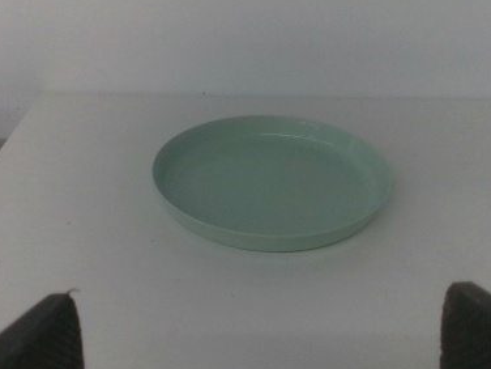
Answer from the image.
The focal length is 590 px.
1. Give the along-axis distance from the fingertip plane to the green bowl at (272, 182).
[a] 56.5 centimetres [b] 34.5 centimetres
b
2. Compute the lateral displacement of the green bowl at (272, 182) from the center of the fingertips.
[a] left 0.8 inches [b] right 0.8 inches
b
